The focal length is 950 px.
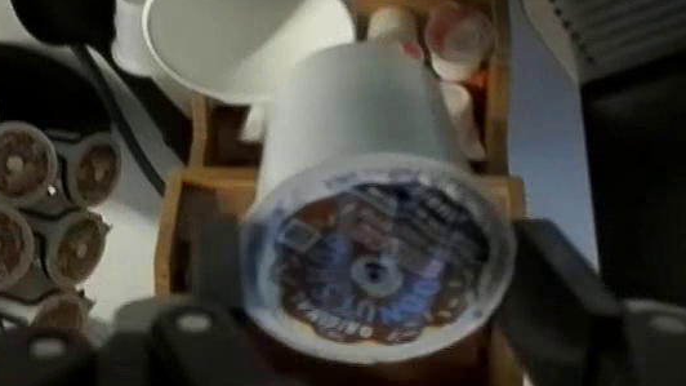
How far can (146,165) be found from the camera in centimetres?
64.4

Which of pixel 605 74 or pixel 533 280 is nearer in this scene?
pixel 533 280

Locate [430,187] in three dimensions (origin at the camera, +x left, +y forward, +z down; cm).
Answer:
(-1.4, 15.7, -0.1)

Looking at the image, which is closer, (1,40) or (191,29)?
(191,29)

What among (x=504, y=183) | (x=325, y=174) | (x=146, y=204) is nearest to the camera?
(x=325, y=174)

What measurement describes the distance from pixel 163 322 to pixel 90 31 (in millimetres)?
423

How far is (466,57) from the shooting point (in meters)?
0.520

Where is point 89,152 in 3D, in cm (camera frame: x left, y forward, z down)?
(16.0, 58.0, -2.5)

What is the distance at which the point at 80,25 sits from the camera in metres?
0.509

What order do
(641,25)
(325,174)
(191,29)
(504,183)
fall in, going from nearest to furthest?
(325,174)
(191,29)
(504,183)
(641,25)

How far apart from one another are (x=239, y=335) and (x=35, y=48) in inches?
19.59

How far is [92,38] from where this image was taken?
20.43 inches

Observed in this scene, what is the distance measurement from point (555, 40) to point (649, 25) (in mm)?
44

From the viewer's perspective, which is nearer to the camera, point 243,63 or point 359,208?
point 359,208

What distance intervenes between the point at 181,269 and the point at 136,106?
0.643 feet

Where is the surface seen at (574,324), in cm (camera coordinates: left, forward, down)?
(-3.3, 14.3, 1.9)

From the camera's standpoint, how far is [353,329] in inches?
6.51

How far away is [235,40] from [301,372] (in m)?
0.189

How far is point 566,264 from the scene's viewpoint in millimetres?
154

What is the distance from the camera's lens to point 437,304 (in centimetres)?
16.7

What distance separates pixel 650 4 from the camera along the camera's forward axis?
1.594ft

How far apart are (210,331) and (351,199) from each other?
0.041 metres

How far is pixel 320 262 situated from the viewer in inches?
6.25
